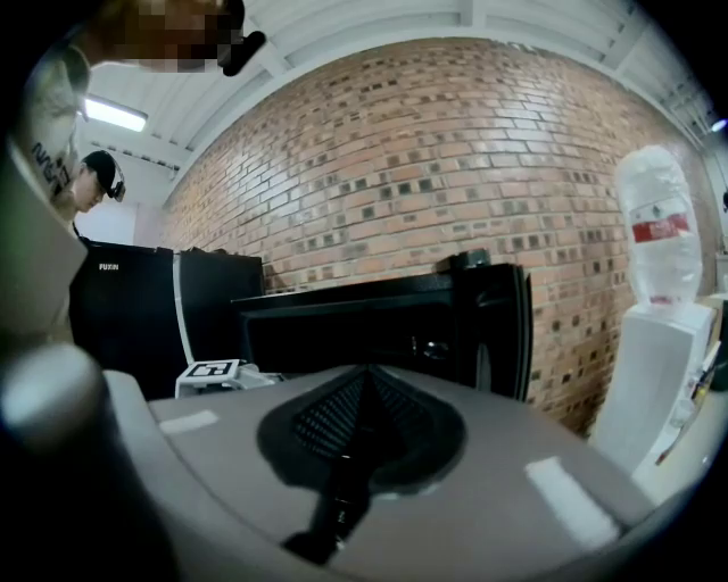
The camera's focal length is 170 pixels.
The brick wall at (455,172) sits 49.2 cm from the camera.
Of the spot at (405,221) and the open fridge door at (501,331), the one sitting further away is the spot at (405,221).
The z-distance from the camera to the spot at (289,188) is 68.4 cm.
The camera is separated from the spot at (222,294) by 52.6 cm.
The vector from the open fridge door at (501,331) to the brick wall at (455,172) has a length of 59.8 cm.
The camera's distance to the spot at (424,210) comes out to 53.2 cm.
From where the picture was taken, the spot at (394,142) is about 54.3 cm away.
